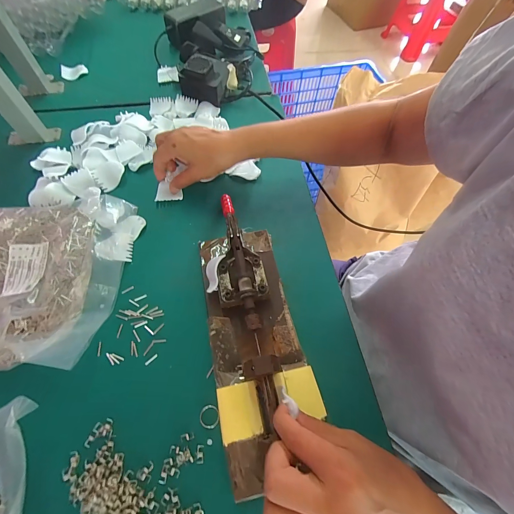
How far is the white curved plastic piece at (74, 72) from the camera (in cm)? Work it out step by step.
Endpoints: (60, 73), (88, 72)
Actual size ~ 5.7 cm
Size in pixels = sqrt((88 - 60)**2 + (73 - 72)**2) = 28 px
Focal length ~ 270 px
Depth = focal length * actual size / size in pixels = 270 * 5.7 / 28 = 55.0 cm
